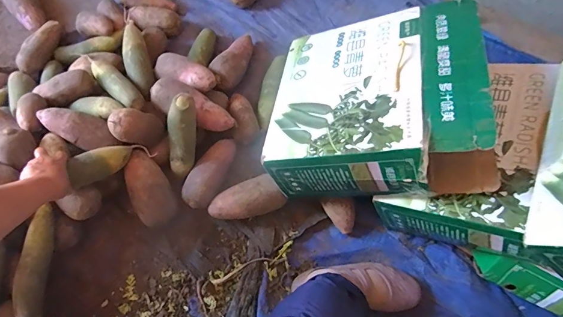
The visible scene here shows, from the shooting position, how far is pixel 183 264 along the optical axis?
0.727m

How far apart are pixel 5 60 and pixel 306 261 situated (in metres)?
0.921

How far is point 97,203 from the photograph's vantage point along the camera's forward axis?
2.196 feet

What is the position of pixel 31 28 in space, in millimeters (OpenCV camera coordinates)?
(-670, -349, 888)

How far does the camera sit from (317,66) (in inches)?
29.15

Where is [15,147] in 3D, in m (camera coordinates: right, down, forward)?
(-0.524, -0.021, 0.652)

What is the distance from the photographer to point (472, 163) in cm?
64.2

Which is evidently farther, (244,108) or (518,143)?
(244,108)

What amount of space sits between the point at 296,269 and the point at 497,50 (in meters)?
0.729

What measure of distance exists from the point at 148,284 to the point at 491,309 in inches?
25.69

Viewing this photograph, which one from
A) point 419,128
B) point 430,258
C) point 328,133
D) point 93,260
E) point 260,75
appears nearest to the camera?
point 419,128

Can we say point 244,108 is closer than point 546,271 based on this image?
No

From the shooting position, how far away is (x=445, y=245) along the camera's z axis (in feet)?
2.592

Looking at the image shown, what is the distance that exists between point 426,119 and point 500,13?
0.618 metres

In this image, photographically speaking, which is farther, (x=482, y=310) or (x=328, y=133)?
(x=482, y=310)

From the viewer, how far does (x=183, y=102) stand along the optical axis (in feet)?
2.274

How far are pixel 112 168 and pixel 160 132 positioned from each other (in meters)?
0.134

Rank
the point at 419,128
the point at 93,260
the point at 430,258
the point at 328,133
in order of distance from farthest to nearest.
the point at 430,258, the point at 93,260, the point at 328,133, the point at 419,128

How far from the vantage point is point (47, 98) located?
28.98 inches

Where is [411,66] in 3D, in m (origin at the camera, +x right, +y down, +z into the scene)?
(0.211, -0.153, 0.637)

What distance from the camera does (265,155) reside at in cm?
66.6

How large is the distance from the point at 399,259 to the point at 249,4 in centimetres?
73.1

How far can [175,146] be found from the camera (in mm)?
726
